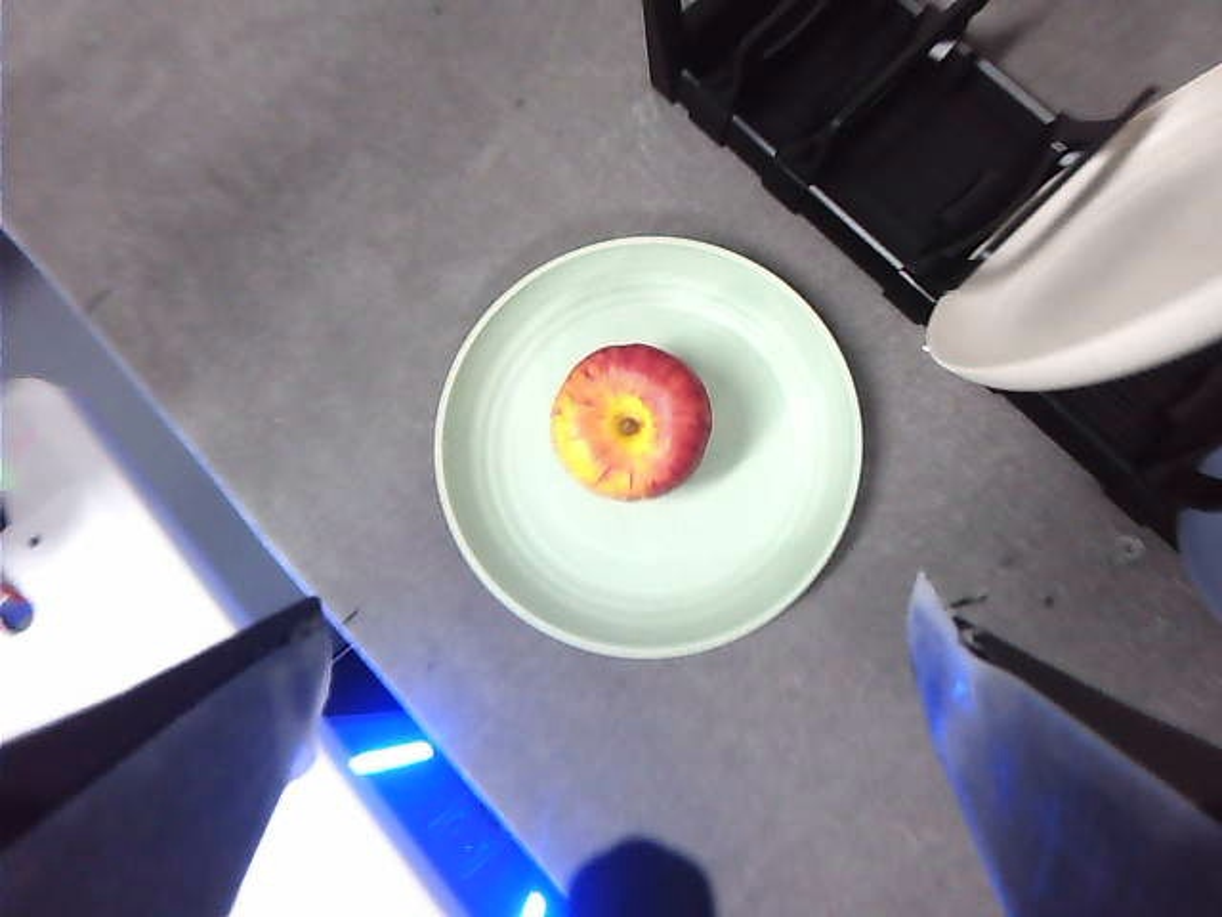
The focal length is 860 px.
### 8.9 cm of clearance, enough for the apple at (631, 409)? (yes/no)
Yes

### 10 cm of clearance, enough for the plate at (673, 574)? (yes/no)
No

